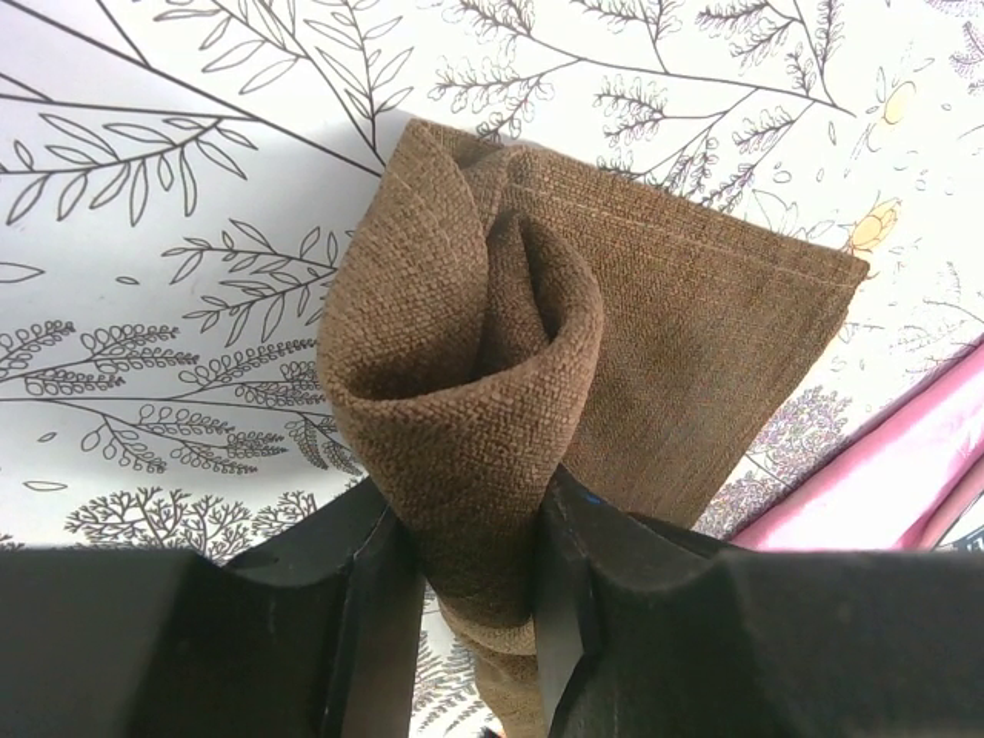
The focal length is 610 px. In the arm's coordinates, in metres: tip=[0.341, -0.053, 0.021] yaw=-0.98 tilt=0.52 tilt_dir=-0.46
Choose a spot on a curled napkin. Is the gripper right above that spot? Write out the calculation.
Curled napkin: at (538, 311)
Spot straight below the gripper: (463, 432)
Offset right in the picture ~ 0.007 m
Offset up in the picture ~ 0.045 m
Picture right, in the arm's axes = (cos(yaw), sin(yaw)) = (cos(-0.98), sin(-0.98)) = (0.557, -0.830)
Picture up, in the arm's axes = (-sin(yaw), cos(yaw)) = (0.830, 0.557)
Move = offset right * picture right + offset up * picture up = 0.007 * (0.557, -0.830) + 0.045 * (0.830, 0.557) = (0.041, 0.019) m
Goal = tip + move = (0.341, -0.053) + (0.041, 0.019) = (0.382, -0.034) m
Distance to move = sqrt(0.041**2 + 0.019**2) = 0.045 m
Lined up (within 0.02 m)? 0.045 >= 0.02, so no
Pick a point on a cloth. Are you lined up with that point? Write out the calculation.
Cloth: at (872, 498)
Spot straight below the gripper: (463, 432)
Offset right in the picture ~ 0.220 m
Offset up in the picture ~ -0.123 m
Picture right, in the arm's axes = (cos(yaw), sin(yaw)) = (cos(-0.98), sin(-0.98)) = (0.557, -0.830)
Picture up, in the arm's axes = (-sin(yaw), cos(yaw)) = (0.830, 0.557)
Move = offset right * picture right + offset up * picture up = 0.220 * (0.557, -0.830) + (-0.123) * (0.830, 0.557) = (0.020, -0.251) m
Goal = tip + move = (0.341, -0.053) + (0.020, -0.251) = (0.361, -0.304) m
Distance to move = sqrt(0.020**2 + (-0.251)**2) = 0.252 m
Lined up (within 0.02 m)? 0.252 >= 0.02, so no
